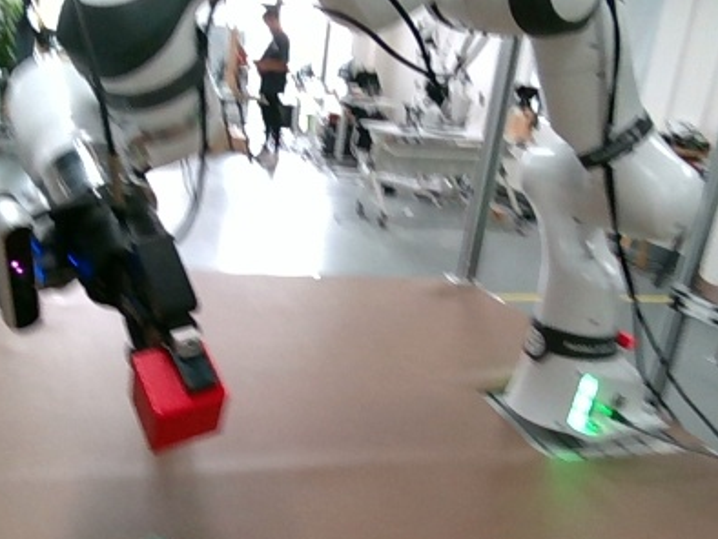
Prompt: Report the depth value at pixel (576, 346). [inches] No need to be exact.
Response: 39 inches

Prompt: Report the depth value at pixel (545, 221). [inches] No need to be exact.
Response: 38 inches

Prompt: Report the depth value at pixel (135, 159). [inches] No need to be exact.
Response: 22 inches

